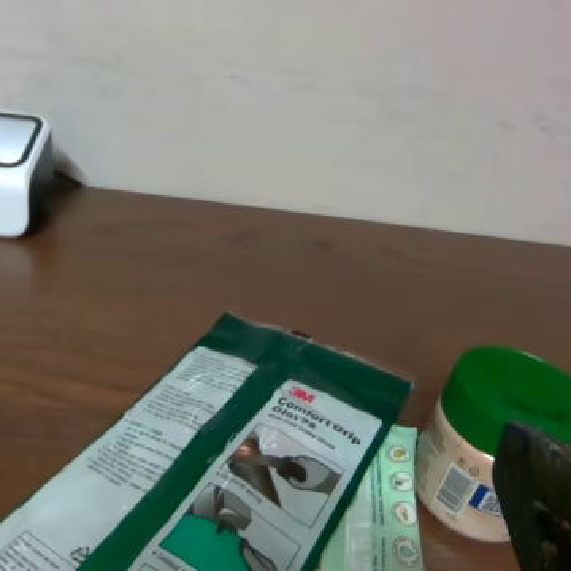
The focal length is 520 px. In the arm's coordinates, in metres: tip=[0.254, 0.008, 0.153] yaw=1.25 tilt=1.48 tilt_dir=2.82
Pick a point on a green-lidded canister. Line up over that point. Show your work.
Green-lidded canister: at (506, 387)
Where the gripper would land: below the picture
Error right in the picture ≈ 0.144 m
Error up in the picture ≈ 0.129 m
Picture right, in the arm's axes = (cos(yaw), sin(yaw)) = (cos(1.25), sin(1.25)) = (0.315, 0.949)
Picture up, in the arm's axes = (-sin(yaw), cos(yaw)) = (-0.949, 0.315)
Move = error right × picture right + error up × picture up = 0.144 × (0.315, 0.949) + 0.129 × (-0.949, 0.315) = (-0.077, 0.177) m
New position = tip + move = (0.254, 0.008) + (-0.077, 0.177) = (0.177, 0.185) m
Distance to move = √((-0.077)² + 0.177²) = 0.193 m
Lined up before the move (within 0.02 m)? 0.193 ≥ 0.02, so no
